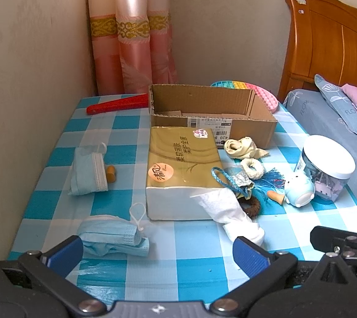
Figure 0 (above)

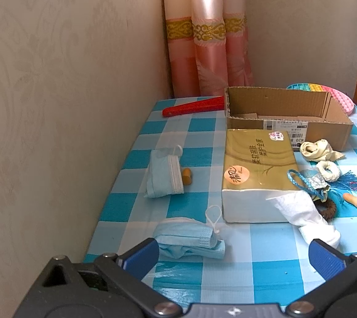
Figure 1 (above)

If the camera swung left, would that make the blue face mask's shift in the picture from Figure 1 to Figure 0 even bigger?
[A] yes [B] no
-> [B]
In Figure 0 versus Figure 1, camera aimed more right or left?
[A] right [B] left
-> [A]
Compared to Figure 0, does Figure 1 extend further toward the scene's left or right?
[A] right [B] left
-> [B]
